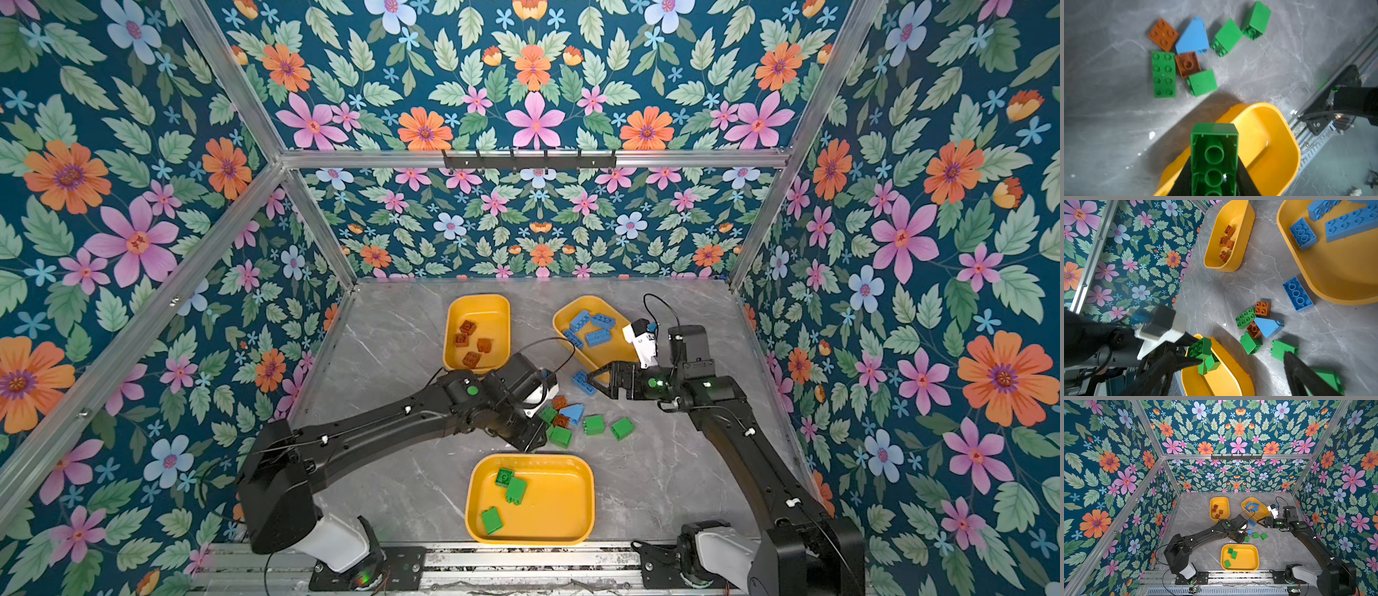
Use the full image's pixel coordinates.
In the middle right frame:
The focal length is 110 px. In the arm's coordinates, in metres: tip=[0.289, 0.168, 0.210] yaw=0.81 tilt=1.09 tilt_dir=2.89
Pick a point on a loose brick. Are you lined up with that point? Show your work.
Loose brick: at (1329, 378)
Where the gripper would land if it went straight down: (1292, 350)
Offset right in the image ≈ 0.050 m
Offset up in the image ≈ -0.034 m
Image right, in the arm's axes = (cos(yaw), sin(yaw)) = (cos(0.81), sin(0.81)) = (0.689, 0.724)
Image up, in the arm's axes = (-sin(yaw), cos(yaw)) = (-0.724, 0.689)
Move = offset right × image right + offset up × image up = 0.050 × (0.689, 0.724) + (-0.034) × (-0.724, 0.689) = (0.059, 0.013) m
New position = tip + move = (0.289, 0.168) + (0.059, 0.013) = (0.348, 0.181) m
Length of the move = √(0.059² + 0.013²) = 0.060 m
Lined up (within 0.02 m)? 0.060 ≥ 0.02, so no
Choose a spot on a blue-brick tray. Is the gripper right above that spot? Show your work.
Blue-brick tray: at (1336, 276)
Where the gripper would land if it went straight down: (1292, 350)
Offset right in the image ≈ 0.103 m
Offset up in the image ≈ 0.118 m
Image right, in the arm's axes = (cos(yaw), sin(yaw)) = (cos(0.81), sin(0.81)) = (0.689, 0.724)
Image up, in the arm's axes = (-sin(yaw), cos(yaw)) = (-0.724, 0.689)
Move = offset right × image right + offset up × image up = 0.103 × (0.689, 0.724) + 0.118 × (-0.724, 0.689) = (-0.014, 0.156) m
New position = tip + move = (0.289, 0.168) + (-0.014, 0.156) = (0.275, 0.324) m
Length of the move = √((-0.014)² + 0.156²) = 0.157 m
Lined up (within 0.02 m)? 0.157 ≥ 0.02, so no
